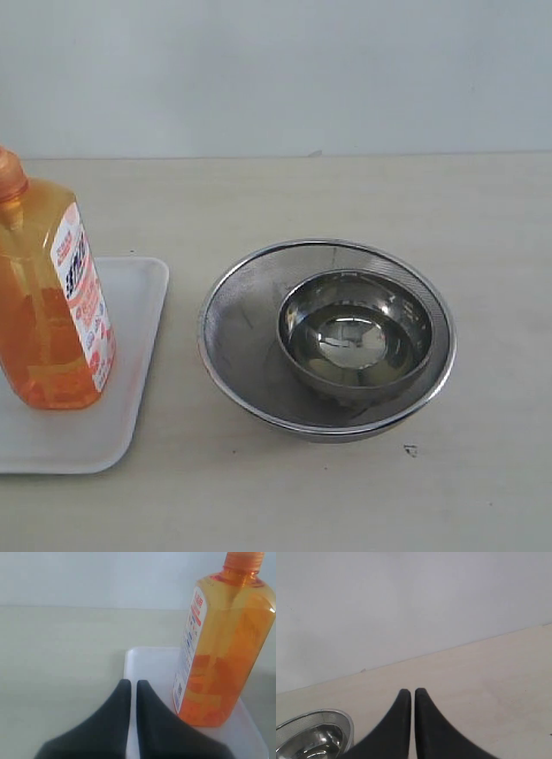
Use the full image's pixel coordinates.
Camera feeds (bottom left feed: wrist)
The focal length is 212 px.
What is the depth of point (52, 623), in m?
0.614
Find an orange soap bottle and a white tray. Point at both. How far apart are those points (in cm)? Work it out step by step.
Orange soap bottle: pixel (224, 647), depth ≈ 24.8 cm
White tray: pixel (148, 664), depth ≈ 46.1 cm
Difference across the image ≈ 8.5 cm
Depth difference = 46.1 − 24.8 = 21.3 cm
Distance = √(difference across the image² + depth difference²) = √(8.5² + 21.3²) = 22.9 cm
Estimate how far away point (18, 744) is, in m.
0.299
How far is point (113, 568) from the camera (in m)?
0.628
